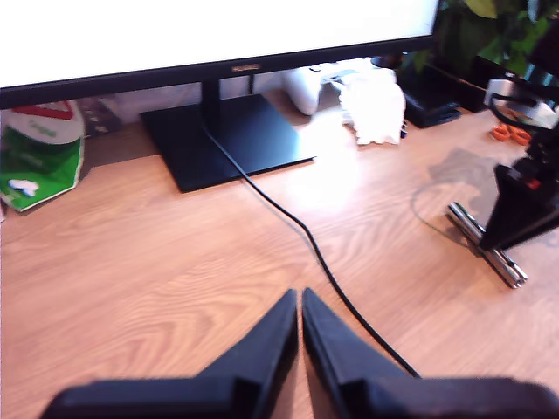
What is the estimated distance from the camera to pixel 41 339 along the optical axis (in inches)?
12.03

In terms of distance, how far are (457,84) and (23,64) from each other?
59.9cm

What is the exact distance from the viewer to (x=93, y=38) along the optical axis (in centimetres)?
34.6

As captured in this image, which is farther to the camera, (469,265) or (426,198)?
(426,198)

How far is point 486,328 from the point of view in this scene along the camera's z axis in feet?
1.15

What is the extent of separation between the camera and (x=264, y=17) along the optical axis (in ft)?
1.33

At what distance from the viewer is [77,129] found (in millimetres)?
425

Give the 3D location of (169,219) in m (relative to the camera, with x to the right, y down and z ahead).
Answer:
(-0.126, 0.002, 0.416)

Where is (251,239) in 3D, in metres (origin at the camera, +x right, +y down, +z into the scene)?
(-0.040, 0.023, 0.405)

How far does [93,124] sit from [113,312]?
289mm

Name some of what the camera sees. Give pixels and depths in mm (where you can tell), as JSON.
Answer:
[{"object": "cable", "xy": [312, 240]}, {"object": "pointer", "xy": [486, 243], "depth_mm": 393}]

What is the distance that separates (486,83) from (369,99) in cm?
26.1

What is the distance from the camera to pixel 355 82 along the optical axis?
0.57 metres

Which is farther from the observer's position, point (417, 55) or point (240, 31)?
point (417, 55)

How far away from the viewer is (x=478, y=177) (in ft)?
1.71

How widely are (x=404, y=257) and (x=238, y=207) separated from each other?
0.608 ft

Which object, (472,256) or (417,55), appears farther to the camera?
(417,55)

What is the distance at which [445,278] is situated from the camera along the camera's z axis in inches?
15.30
